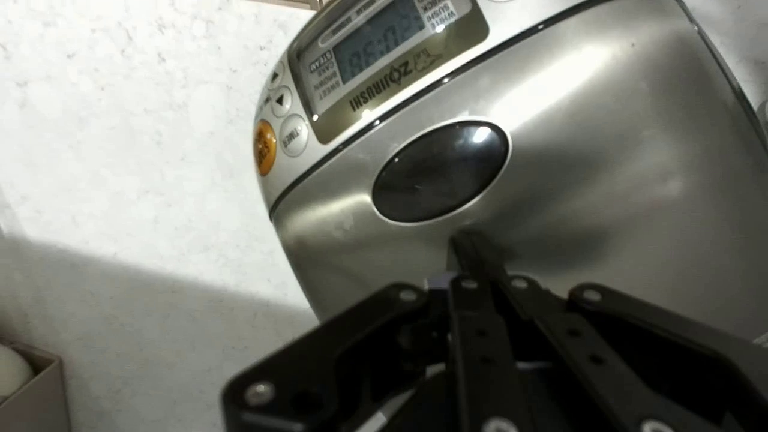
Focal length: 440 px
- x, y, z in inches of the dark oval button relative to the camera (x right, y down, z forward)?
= (0.9, -0.7, 6.7)
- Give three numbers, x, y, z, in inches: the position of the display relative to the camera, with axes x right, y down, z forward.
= (0.2, -3.3, 7.4)
